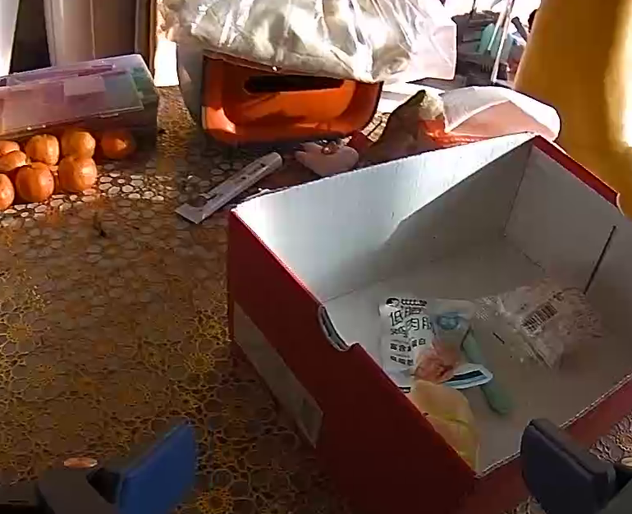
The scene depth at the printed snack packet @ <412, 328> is 42.1 cm.
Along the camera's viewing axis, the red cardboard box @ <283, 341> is 33.9 cm out.
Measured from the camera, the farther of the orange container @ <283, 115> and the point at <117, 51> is the point at <117, 51>.
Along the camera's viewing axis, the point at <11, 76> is 58.7 cm out.
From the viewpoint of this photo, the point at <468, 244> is 51.5 cm away.
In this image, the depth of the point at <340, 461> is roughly 32.2 cm.
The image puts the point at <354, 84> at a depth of 59.5 cm.
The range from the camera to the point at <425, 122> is 54.7 cm.
